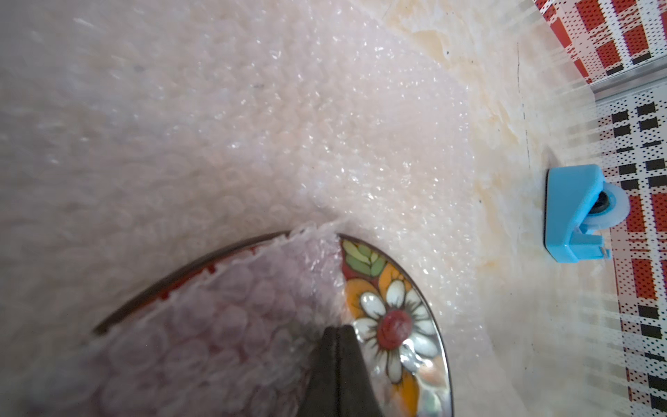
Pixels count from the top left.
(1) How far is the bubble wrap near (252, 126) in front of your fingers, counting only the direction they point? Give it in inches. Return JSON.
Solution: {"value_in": 1.5}
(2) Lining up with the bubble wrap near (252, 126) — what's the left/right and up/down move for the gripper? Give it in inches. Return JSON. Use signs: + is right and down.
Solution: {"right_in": -1.3, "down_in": -2.8}
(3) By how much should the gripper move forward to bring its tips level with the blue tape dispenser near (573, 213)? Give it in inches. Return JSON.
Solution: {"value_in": 6.0}
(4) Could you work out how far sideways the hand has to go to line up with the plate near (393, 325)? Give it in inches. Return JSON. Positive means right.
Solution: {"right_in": 1.1}
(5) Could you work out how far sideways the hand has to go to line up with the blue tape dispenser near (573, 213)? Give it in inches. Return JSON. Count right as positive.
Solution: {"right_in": 9.9}
